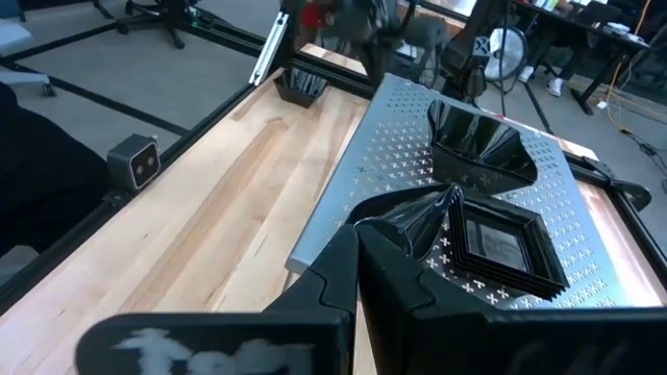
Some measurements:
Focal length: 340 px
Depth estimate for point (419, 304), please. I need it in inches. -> 2.4 in
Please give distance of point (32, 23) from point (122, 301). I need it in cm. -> 294.0 cm
